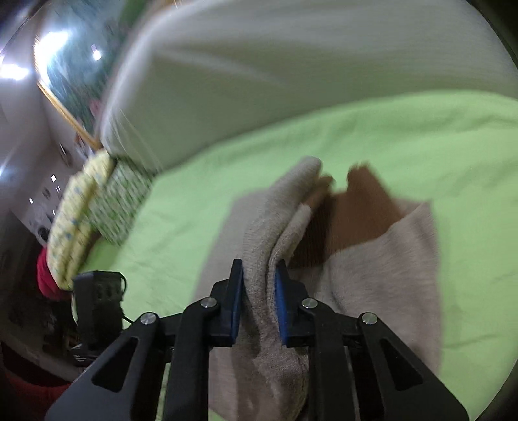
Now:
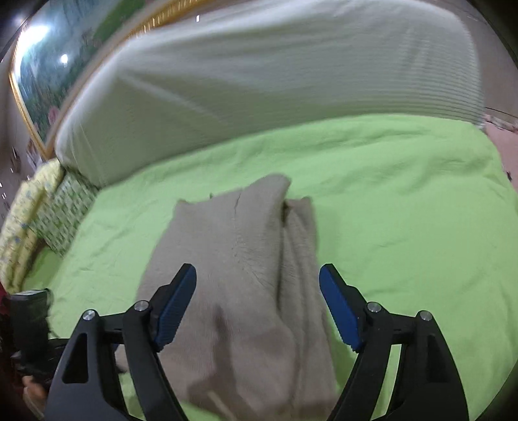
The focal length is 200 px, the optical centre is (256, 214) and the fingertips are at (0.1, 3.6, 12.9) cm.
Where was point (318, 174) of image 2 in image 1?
[427, 165]
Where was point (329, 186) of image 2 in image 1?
[446, 184]
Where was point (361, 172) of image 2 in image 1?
[477, 169]
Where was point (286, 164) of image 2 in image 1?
[386, 149]
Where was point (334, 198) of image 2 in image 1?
[449, 202]
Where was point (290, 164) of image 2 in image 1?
[392, 150]
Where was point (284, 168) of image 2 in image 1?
[384, 155]
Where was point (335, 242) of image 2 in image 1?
[450, 263]
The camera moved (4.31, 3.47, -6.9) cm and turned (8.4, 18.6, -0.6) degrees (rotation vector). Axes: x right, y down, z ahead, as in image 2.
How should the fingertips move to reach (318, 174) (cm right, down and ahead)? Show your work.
Same point in image 1: (427, 165)
Lens distortion: too large to triangulate
Estimated depth ≈ 28.8 cm
Right of the camera ≈ 9.4 cm
Down from the camera ≈ -6.0 cm
Offset = (right, down, depth) - fingertips = (9.4, -6.0, 28.8) - (0.1, 3.6, 12.9) = (9.3, -9.6, 15.9) cm
If I closed now, would that point be between the fingertips? no
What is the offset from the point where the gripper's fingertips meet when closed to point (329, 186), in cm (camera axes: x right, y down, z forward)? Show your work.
Same point in image 1: (446, 184)
Lens distortion: too large to triangulate
Estimated depth ≈ 26.5 cm
Right of the camera ≈ 10.2 cm
Down from the camera ≈ -3.9 cm
Offset = (right, down, depth) - fingertips = (10.2, -3.9, 26.5) - (0.1, 3.6, 12.9) = (10.1, -7.5, 13.6) cm
If I closed now, would that point be between the fingertips? no
